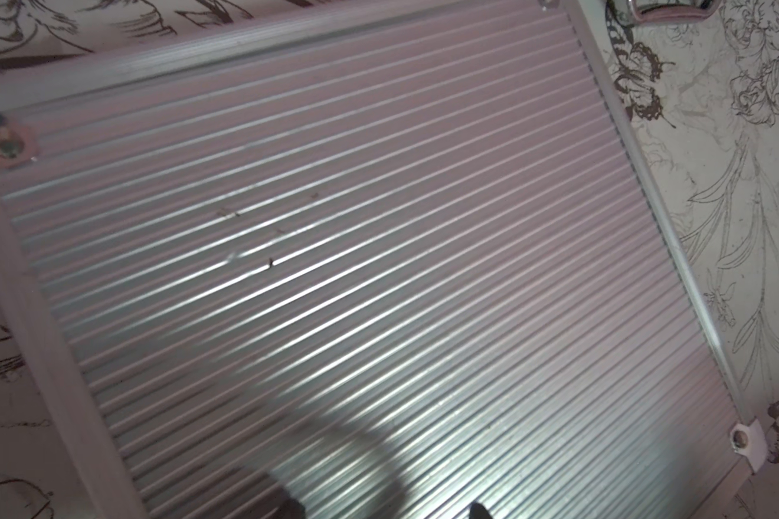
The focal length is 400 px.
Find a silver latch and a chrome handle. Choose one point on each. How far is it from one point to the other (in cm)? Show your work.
Silver latch: at (748, 438), depth ≈ 16.0 cm
Chrome handle: at (657, 13), depth ≈ 25.4 cm
Offset in the image plane ≈ 22.6 cm
Depth offset = 25.4 − 16.0 = 9.4 cm
Total distance = √(offset in the image plane² + depth offset²) = √(22.6² + 9.4²) = 24.5 cm
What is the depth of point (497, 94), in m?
0.13
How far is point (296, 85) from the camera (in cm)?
10.9
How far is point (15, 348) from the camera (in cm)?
13.1
